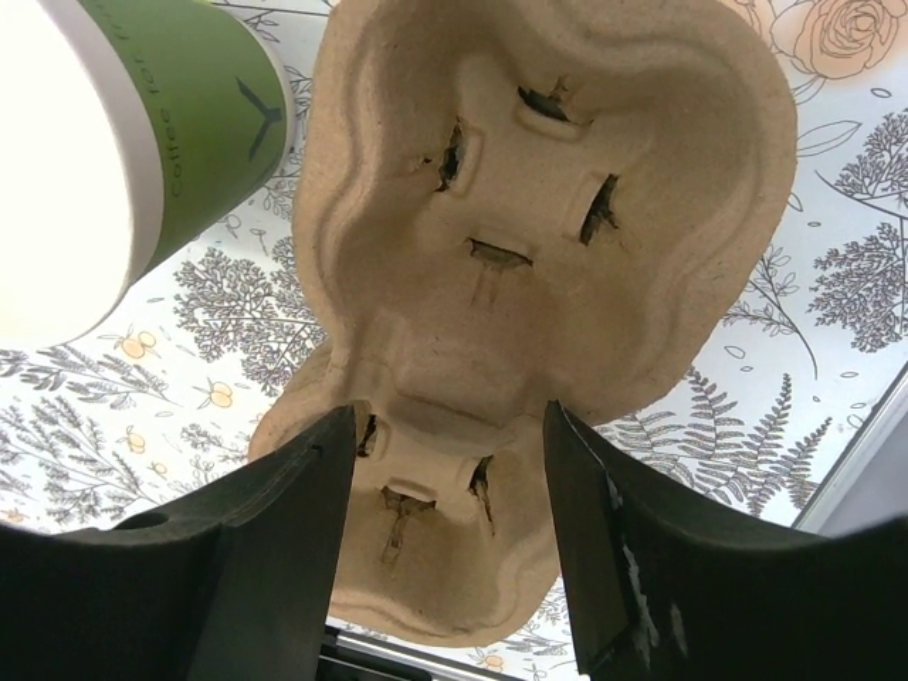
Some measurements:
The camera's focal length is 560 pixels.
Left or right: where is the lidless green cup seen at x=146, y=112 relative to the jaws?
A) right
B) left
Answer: B
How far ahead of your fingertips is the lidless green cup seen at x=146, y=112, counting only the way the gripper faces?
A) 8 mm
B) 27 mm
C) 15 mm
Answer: B
